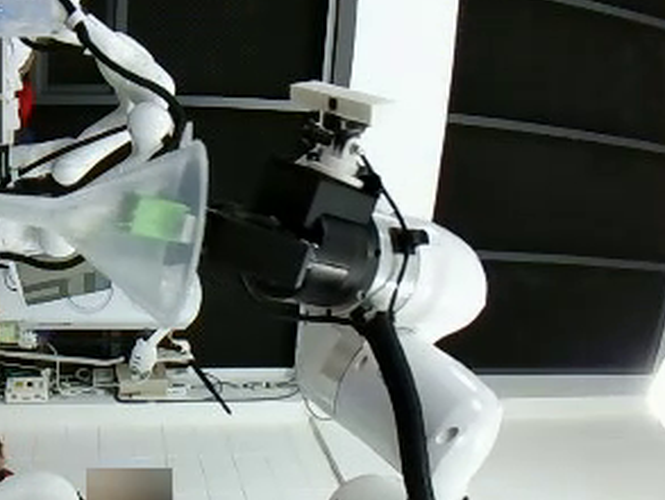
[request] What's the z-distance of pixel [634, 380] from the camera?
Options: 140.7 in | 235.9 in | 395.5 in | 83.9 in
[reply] 235.9 in
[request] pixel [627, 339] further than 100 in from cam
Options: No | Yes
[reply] Yes
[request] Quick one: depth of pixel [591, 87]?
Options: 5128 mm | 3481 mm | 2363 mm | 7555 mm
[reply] 5128 mm
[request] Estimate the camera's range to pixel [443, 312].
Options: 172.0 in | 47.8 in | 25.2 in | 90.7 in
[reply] 25.2 in
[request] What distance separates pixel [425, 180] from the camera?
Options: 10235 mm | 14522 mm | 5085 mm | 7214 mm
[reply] 5085 mm
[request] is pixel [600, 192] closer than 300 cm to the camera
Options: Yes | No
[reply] No
